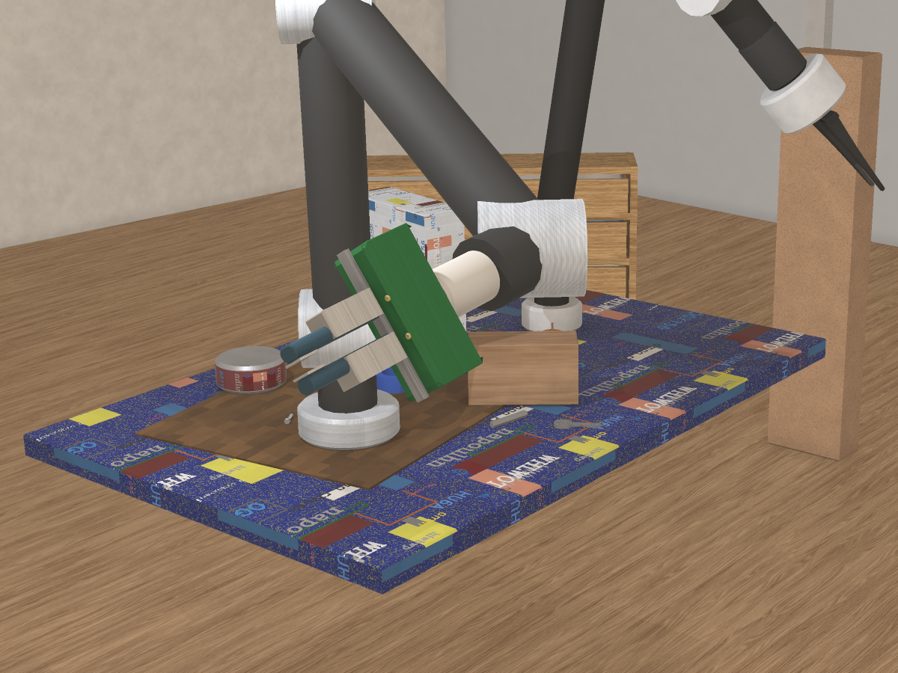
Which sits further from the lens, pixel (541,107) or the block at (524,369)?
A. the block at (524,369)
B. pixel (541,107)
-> B
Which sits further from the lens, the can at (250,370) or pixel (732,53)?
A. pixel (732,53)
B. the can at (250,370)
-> A
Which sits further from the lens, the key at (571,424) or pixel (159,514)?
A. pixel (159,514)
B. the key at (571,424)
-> A
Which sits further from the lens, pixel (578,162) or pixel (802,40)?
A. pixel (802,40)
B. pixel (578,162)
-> A
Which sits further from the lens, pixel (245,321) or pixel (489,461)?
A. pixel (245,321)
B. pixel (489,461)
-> A
